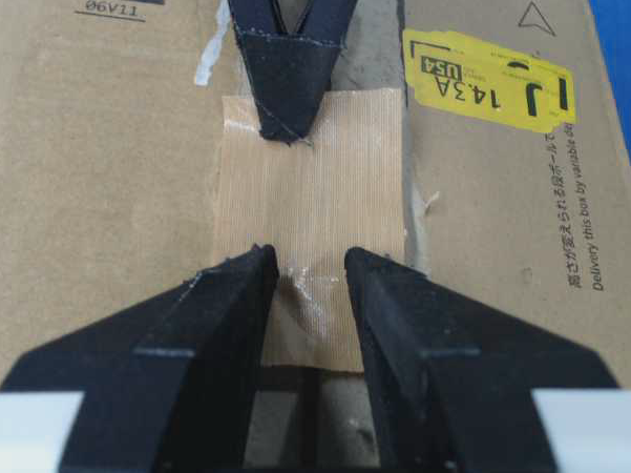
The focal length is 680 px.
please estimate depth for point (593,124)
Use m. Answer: 0.23 metres
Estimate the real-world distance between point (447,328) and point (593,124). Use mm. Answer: 151 millimetres
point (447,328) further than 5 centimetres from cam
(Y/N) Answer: Y
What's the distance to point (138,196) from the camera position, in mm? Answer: 181 millimetres
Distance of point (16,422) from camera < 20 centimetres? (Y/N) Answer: Y
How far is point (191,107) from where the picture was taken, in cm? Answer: 20 centimetres
